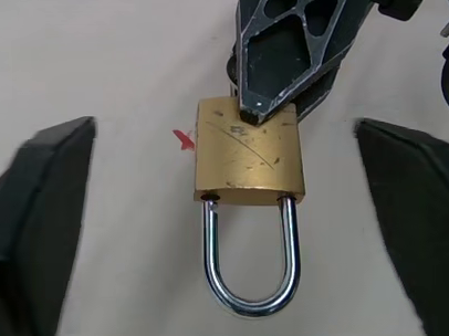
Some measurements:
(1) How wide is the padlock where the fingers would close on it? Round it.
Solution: 2cm
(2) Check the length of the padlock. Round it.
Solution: 4cm
